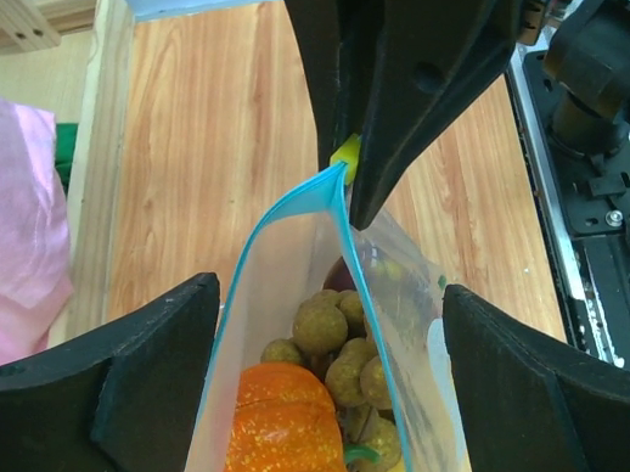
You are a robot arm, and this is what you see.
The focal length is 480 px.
Query: Need depth of the spot at pixel (347, 45) from the camera.
A) 19.3 cm
B) 11.2 cm
C) 6.5 cm
Result: B) 11.2 cm
Query: Taking depth into account, what's the distance between the spot at pixel (347, 45) and the spot at pixel (286, 0)?
Result: 1.7 cm
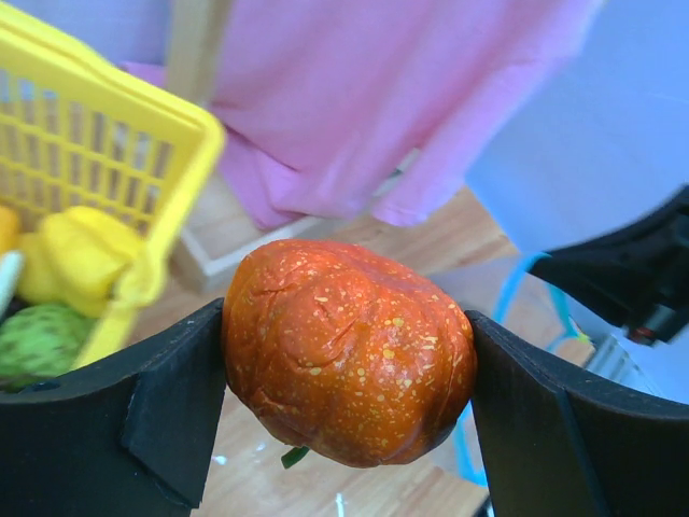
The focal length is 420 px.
Query: Need depth of the spot at pixel (434, 227) from the camera.
A) 148.6 cm
B) 71.6 cm
C) 308.4 cm
D) 640.1 cm
Result: B) 71.6 cm
Query: Taking depth into account, what's the distance between the spot at pixel (73, 343) and the spot at pixel (657, 40)?
A) 39.2 cm
B) 79.6 cm
C) 161.3 cm
D) 326.9 cm
Result: B) 79.6 cm
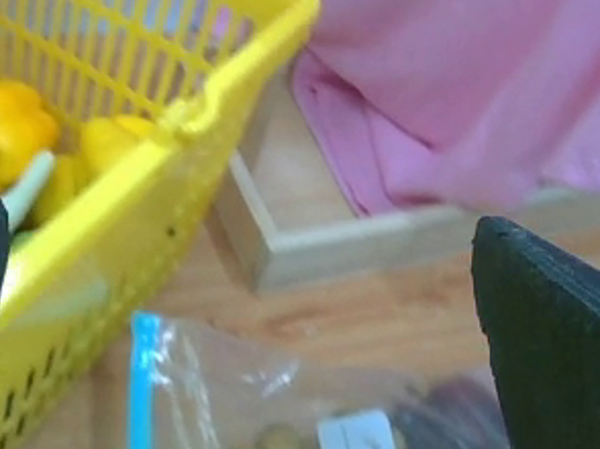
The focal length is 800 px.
Query: Need depth of the spot at pixel (37, 225) from the camera.
A) 103.6 cm
B) 50.6 cm
Result: B) 50.6 cm
Query: Taking depth into account, what's the distance between the spot at pixel (382, 84) and the spot at pixel (72, 270)?
A) 150.6 cm
B) 79.2 cm
C) 41.6 cm
D) 21.9 cm
Result: C) 41.6 cm
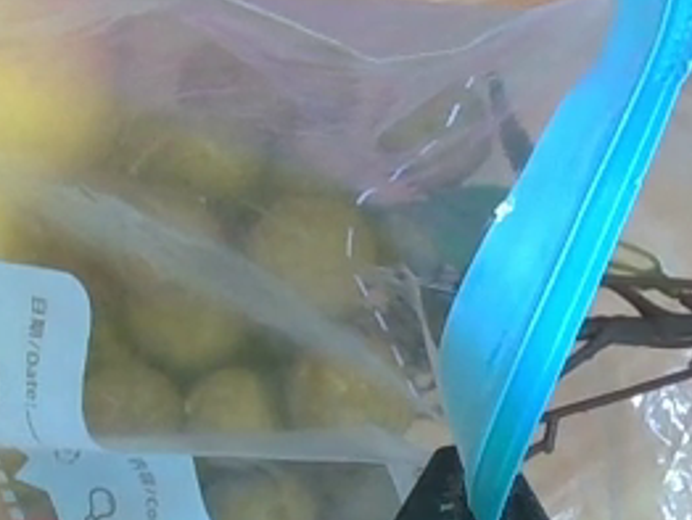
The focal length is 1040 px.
Query: Need depth of the spot at pixel (429, 505) from the camera.
A) 3.2 cm
B) 22.6 cm
C) 11.8 cm
D) 6.1 cm
Result: C) 11.8 cm
Query: Taking depth into account, what's the distance between the spot at pixel (429, 505) and the spot at pixel (555, 220)?
A) 1.8 cm
B) 0.9 cm
C) 7.7 cm
D) 3.7 cm
Result: D) 3.7 cm
